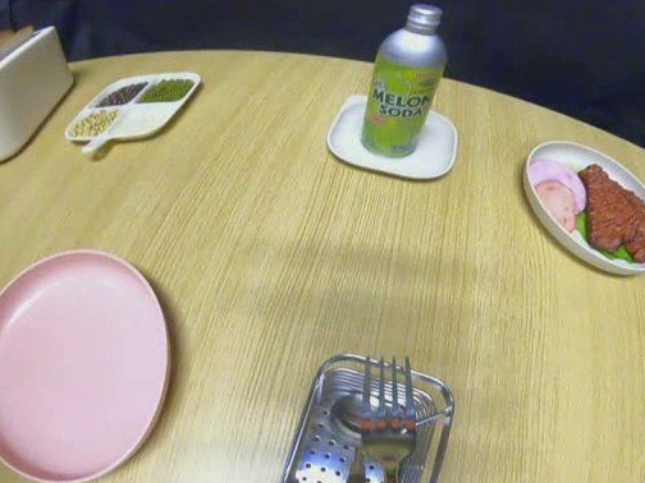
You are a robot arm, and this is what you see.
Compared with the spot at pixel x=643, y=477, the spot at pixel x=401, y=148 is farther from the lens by 19.6cm.
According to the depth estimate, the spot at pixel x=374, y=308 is 32.5cm from the camera.
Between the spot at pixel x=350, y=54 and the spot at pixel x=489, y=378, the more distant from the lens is the spot at pixel x=350, y=54.
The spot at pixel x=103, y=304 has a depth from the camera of 31.3cm.
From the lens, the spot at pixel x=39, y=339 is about 29.3cm away.
